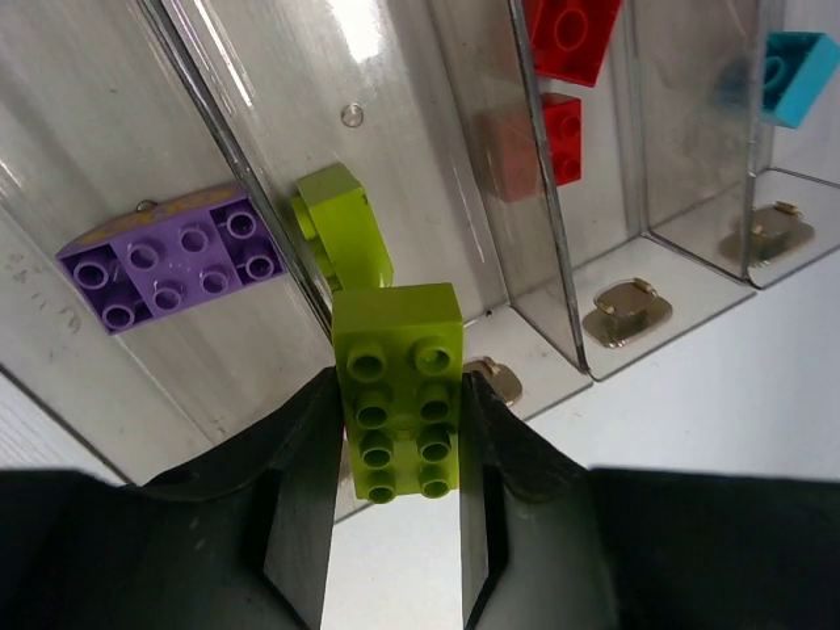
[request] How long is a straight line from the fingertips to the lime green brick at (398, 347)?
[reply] about 1.0 inches
